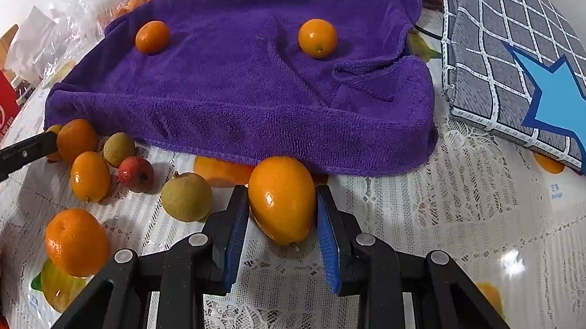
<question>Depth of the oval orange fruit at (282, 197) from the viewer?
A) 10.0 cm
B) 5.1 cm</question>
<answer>A</answer>
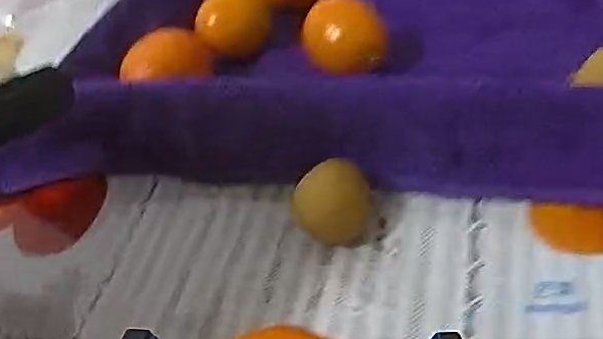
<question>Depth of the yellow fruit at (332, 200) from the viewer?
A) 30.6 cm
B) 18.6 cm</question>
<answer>B</answer>
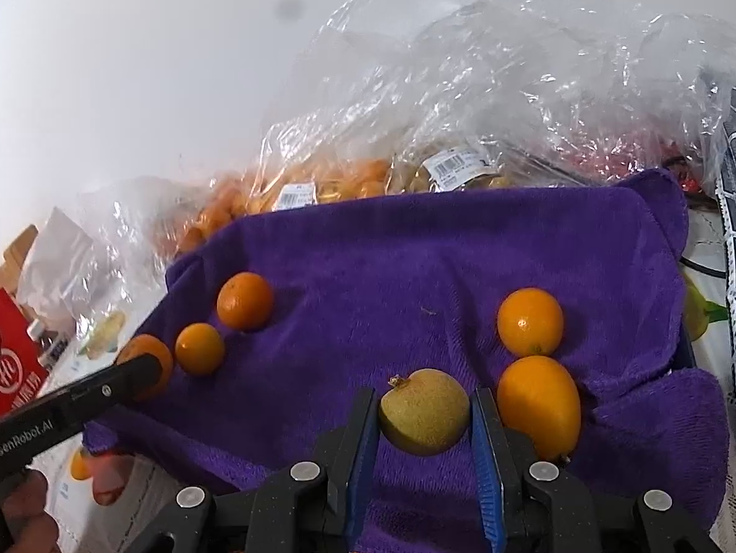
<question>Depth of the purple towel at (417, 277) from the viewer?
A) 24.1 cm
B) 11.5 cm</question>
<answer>A</answer>
